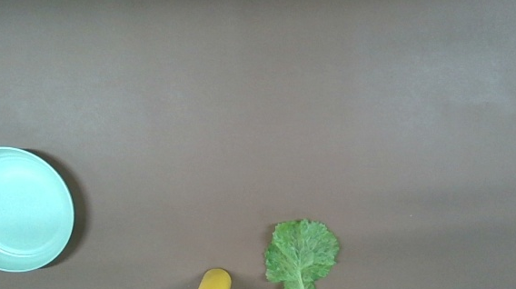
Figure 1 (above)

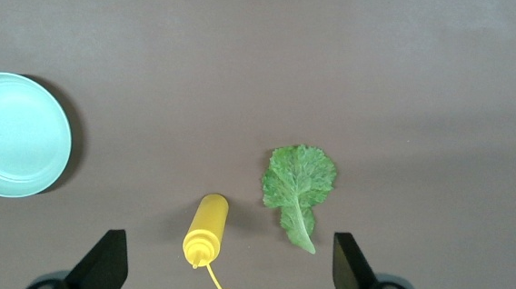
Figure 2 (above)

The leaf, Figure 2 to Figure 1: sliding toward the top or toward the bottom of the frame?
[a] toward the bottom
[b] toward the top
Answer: [a]
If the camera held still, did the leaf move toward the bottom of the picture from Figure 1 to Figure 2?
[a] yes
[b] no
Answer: [b]
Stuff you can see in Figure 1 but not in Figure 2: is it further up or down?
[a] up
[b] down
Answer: [a]
